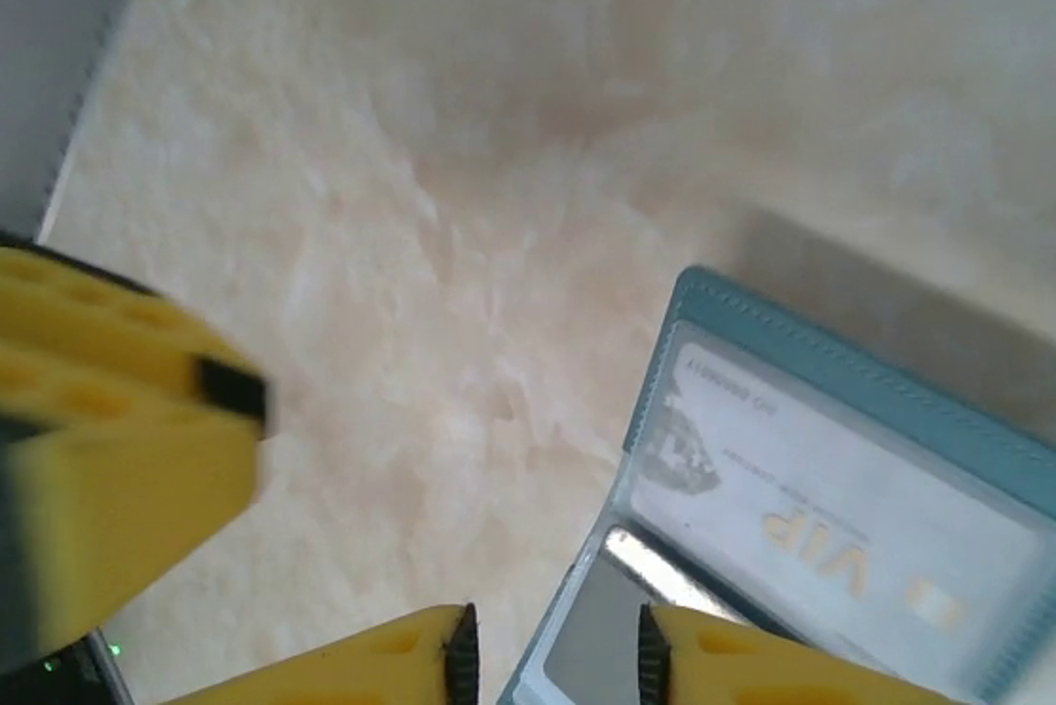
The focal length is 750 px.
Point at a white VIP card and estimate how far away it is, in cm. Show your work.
Position in the image: (893, 559)
Edge pixels: (648, 422), (1013, 626)
Size in pixels = √((1013 - 648)² + (626 - 422)²) = 418 px
True size ≈ 9.1 cm
Depth = focal length · true size / size in pixels = 750 · 9.1 / 418 = 16.3 cm
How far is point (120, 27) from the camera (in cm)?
43.4
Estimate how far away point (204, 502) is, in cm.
12.5
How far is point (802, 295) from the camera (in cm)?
19.4
